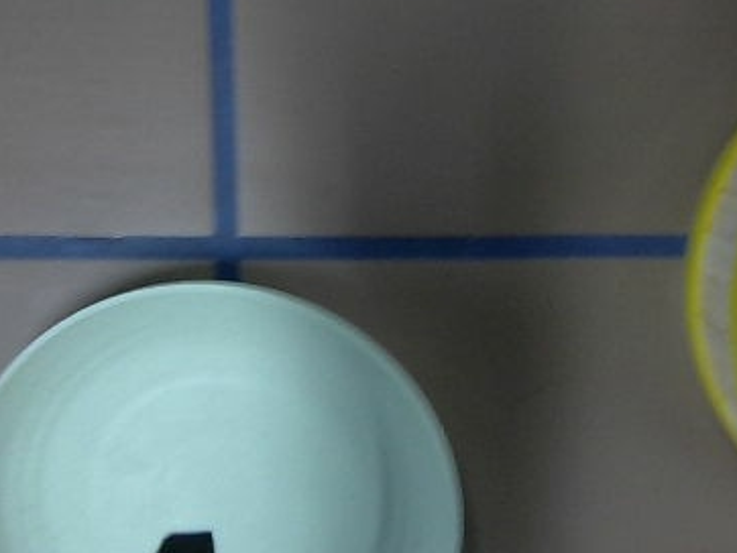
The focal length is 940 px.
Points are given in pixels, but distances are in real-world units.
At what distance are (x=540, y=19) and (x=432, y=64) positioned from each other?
48mm

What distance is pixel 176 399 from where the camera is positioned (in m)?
0.405

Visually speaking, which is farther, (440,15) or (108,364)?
(108,364)

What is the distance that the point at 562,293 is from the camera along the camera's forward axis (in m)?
0.396

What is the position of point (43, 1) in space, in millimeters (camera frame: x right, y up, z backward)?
(-129, 110, -375)

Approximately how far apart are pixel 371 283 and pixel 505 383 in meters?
0.072

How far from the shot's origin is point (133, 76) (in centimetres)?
38.1

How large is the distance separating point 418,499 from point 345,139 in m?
0.153

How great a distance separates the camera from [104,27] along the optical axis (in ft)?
1.237

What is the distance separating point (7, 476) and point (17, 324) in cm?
6.2

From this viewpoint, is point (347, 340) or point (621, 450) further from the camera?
point (621, 450)

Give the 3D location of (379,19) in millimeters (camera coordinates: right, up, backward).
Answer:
(4, 104, -375)

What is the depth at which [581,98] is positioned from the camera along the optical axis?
0.380 metres

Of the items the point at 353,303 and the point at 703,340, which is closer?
the point at 703,340

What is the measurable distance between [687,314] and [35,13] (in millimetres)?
292

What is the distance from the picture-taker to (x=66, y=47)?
379 mm

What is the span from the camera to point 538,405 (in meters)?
0.407

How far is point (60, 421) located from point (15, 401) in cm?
2.2

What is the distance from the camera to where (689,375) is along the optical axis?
402 millimetres

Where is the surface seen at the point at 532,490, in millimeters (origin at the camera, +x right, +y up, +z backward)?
(72, -93, -415)

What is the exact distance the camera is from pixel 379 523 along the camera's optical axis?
41.4 centimetres
